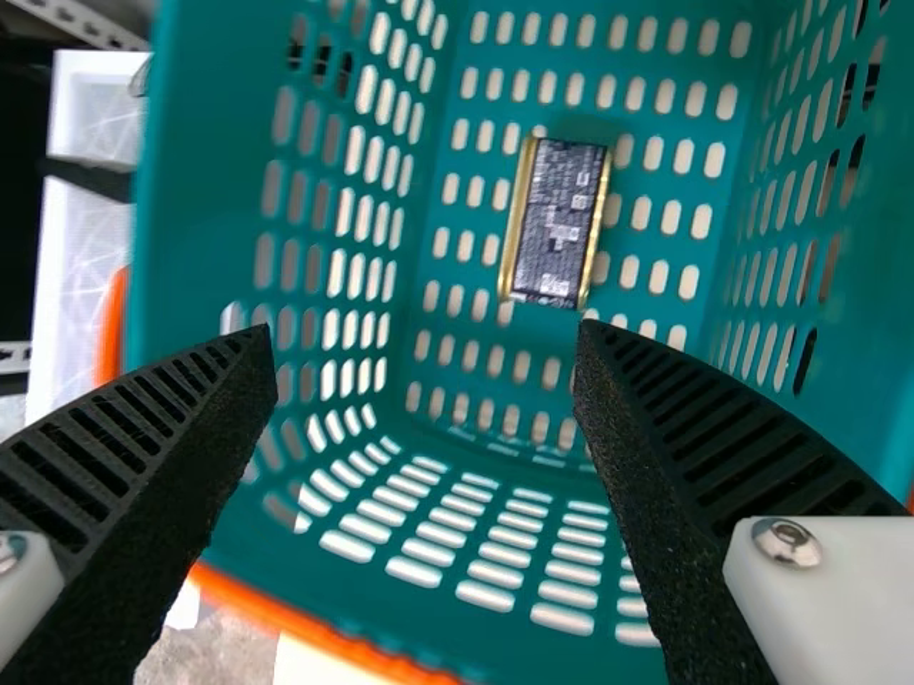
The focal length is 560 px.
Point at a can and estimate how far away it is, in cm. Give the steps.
Pixel: (560, 223)
Edges: (540, 302), (569, 141)
Apparent size = sqrt((569 - 540)^2 + (302 - 141)^2) = 164 px
True size: about 9.2 cm
Distance = focal length * true size / apparent size = 560 * 9.2 / 164 = 31.4 cm
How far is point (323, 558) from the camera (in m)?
0.24
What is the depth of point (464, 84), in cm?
37.7
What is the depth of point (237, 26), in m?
0.22
